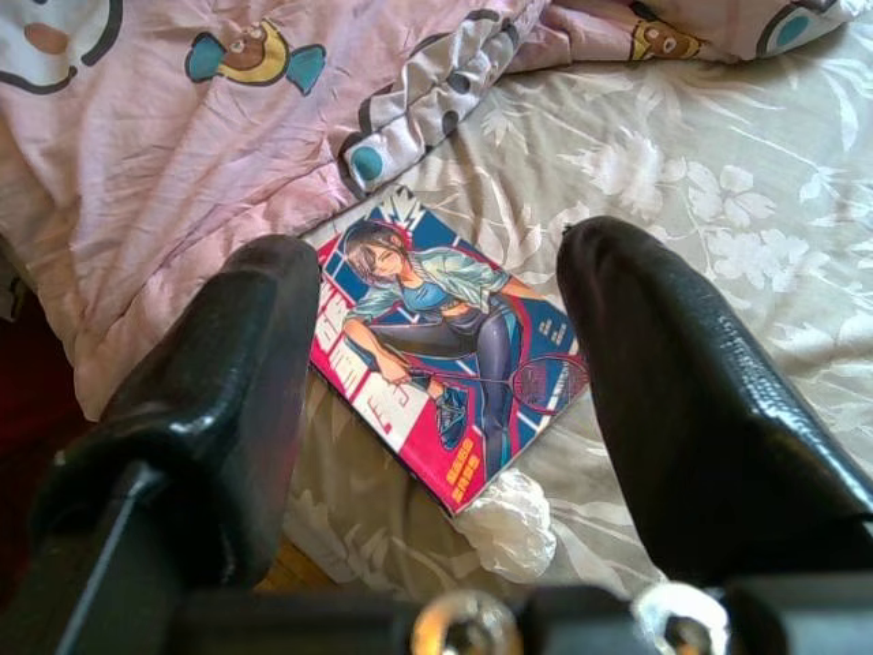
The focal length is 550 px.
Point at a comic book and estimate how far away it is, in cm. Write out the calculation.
Pixel: (444, 360)
Endpoints: (362, 419), (498, 266)
Size in the image = sqrt((498 - 362)^2 + (419 - 266)^2) = 205 px
Real size ≈ 15.0 cm
Depth = focal length * real size / size in the image = 550 * 15.0 / 205 = 40.2 cm
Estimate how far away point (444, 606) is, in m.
0.05
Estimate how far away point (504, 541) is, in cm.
30.9
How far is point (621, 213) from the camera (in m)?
0.45
